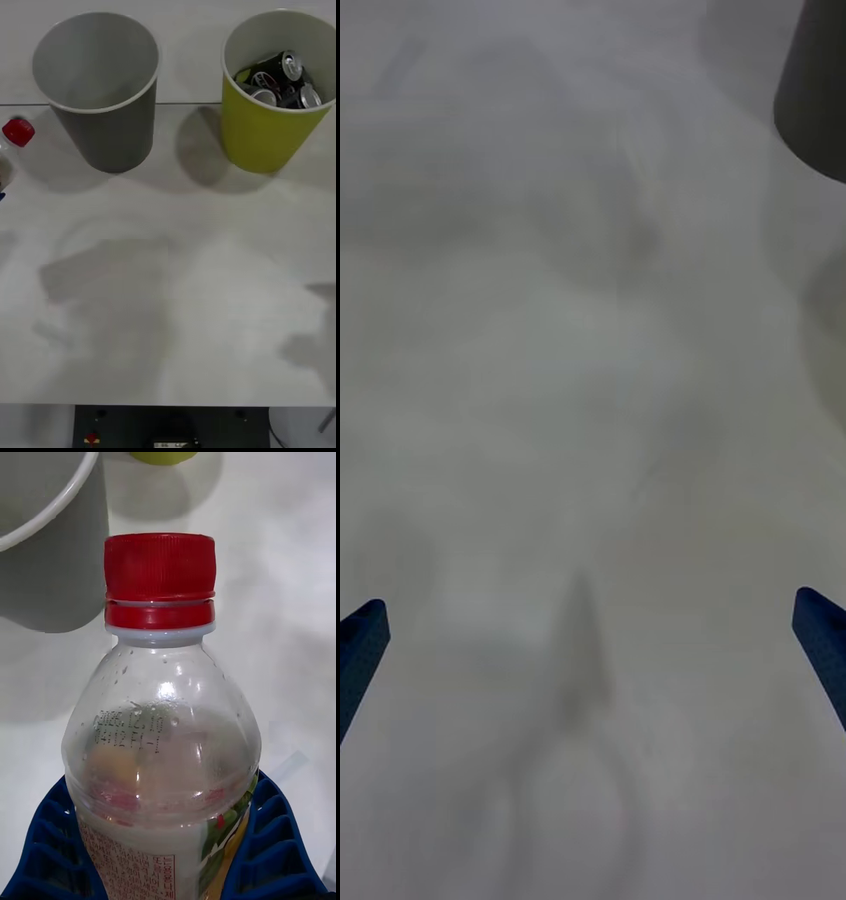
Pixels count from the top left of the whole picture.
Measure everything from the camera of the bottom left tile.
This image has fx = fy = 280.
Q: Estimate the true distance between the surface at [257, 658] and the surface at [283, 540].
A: 0.185 metres
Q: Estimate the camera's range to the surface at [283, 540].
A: 0.407 metres
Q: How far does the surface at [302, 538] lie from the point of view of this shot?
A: 0.409 metres
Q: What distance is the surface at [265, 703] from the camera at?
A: 0.378 metres
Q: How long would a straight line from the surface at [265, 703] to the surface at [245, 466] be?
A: 0.361 metres
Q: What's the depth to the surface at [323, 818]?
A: 0.364 metres
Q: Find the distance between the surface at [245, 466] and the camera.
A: 0.416 metres
